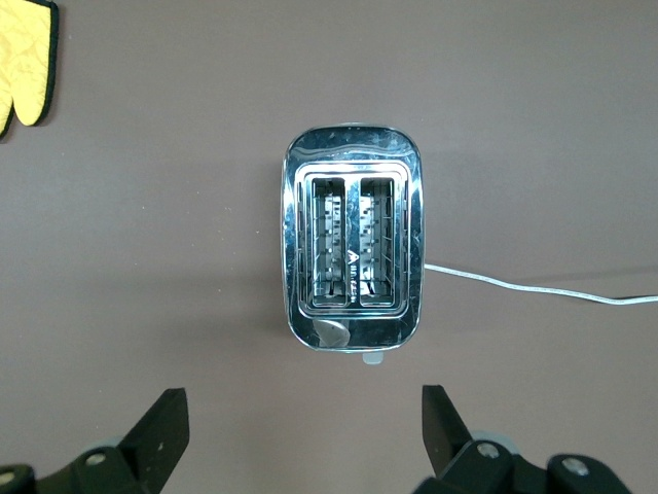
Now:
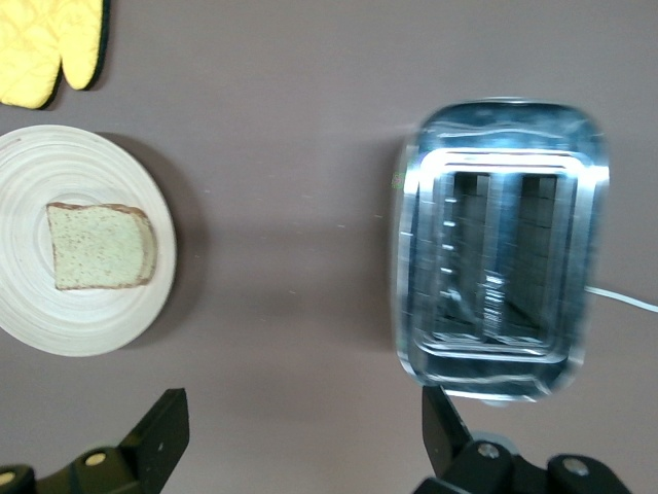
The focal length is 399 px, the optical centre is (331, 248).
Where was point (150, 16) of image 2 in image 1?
[91, 65]
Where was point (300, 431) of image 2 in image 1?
[233, 413]
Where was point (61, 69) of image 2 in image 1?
[12, 109]
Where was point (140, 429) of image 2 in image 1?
on the gripper
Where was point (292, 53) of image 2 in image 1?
[210, 93]
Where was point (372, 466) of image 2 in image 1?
[297, 440]
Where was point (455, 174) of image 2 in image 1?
[316, 180]
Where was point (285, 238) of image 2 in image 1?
[211, 244]
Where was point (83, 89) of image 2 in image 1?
[33, 124]
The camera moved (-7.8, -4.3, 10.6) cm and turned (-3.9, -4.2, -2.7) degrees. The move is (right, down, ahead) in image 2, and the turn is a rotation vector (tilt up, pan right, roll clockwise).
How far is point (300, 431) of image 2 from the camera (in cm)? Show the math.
Match in image 1: (233, 413)
Lens distortion: small
Without the rotation = (233, 413) rotated by (3.9, 4.2, 2.7) degrees = (259, 376)
Disparity in y = 376 - 431 = -55 px
Pixels from centre = 376 - 248 = 128 px
Depth = (focal length * move down - pixels from centre * move ahead) / disparity = (399 * (-4.3) - 128 * 10.6) / (-55) = (-1715.7 - 1356.8) / (-55) = -3072.5 / (-55) = 55.9 cm
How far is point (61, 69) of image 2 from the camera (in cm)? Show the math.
Match in image 1: (12, 109)
Lens distortion: small
Without the rotation = (12, 109) rotated by (3.9, 4.2, 2.7) degrees = (57, 72)
Disparity in x = 57 - 61 = -4 px, too small to triangulate
Depth by eye ≈ 50.9 cm
